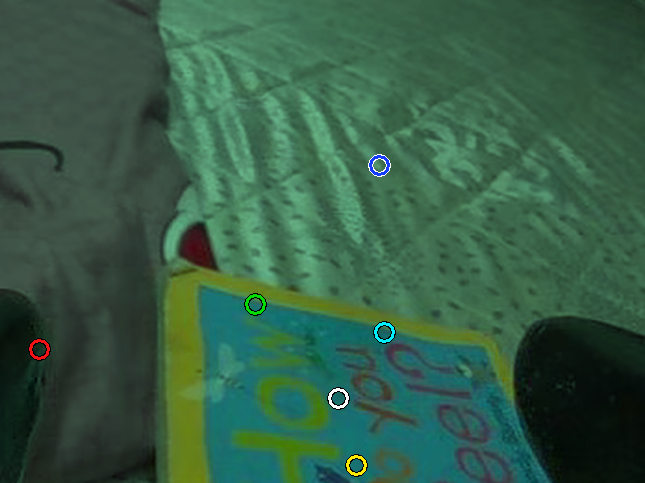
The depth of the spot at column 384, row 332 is 15 inches.
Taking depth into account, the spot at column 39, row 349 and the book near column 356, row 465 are 8 inches apart.
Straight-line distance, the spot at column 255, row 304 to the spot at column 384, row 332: 3 inches.
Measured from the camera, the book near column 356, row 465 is 11 inches away.
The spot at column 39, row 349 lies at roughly 4 inches from the camera.
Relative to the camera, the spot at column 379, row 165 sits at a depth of 22 inches.
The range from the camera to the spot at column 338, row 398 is 12 inches.
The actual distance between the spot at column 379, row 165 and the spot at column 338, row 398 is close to 11 inches.
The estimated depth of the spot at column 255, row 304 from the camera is 14 inches.
